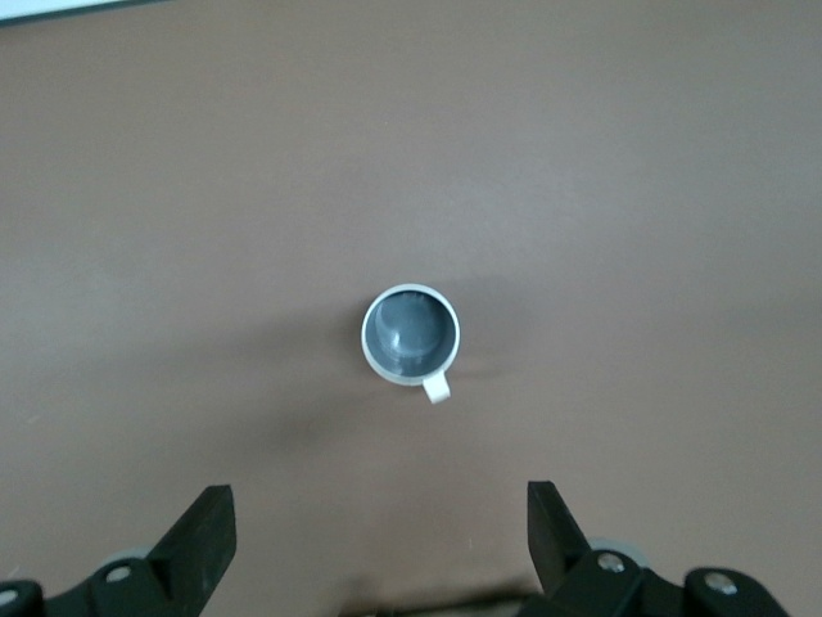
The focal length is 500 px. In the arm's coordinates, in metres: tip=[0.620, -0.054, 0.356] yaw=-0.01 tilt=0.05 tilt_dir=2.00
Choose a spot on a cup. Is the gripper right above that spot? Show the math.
Cup: at (409, 324)
Spot straight below the gripper: (408, 346)
Offset right in the image ≈ 0.001 m
Offset up in the image ≈ 0.022 m
Image right, in the arm's axes = (cos(yaw), sin(yaw)) = (cos(-0.01), sin(-0.01)) = (1.000, -0.010)
Image up, in the arm's axes = (-sin(yaw), cos(yaw)) = (0.010, 1.000)
Move = offset right × image right + offset up × image up = 0.001 × (1.000, -0.010) + 0.022 × (0.010, 1.000) = (0.001, 0.022) m
Goal = tip + move = (0.620, -0.054) + (0.001, 0.022) = (0.621, -0.032) m
Distance to move = √(0.001² + 0.022²) = 0.022 m
Lined up (within 0.02 m)? 0.022 ≥ 0.02, so no
